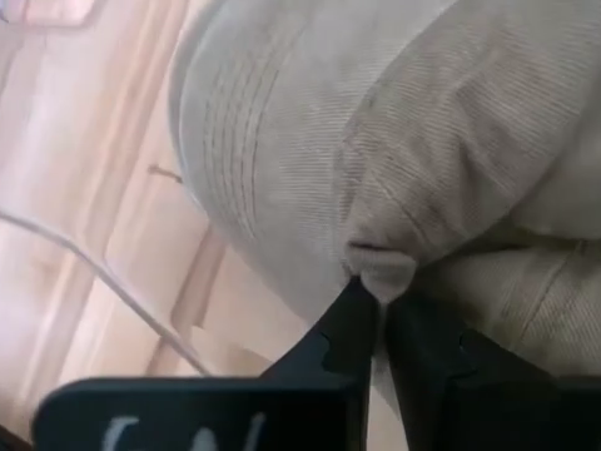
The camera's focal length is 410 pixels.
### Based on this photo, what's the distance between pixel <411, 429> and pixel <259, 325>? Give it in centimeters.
11.5 cm.

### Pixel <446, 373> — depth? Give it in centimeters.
5.8 cm.

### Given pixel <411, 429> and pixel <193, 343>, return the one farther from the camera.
Pixel <193, 343>.

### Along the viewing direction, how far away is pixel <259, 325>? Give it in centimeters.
18.7 cm.

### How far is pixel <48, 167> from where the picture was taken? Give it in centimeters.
23.3 cm.

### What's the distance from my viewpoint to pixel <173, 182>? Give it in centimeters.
20.6 cm.

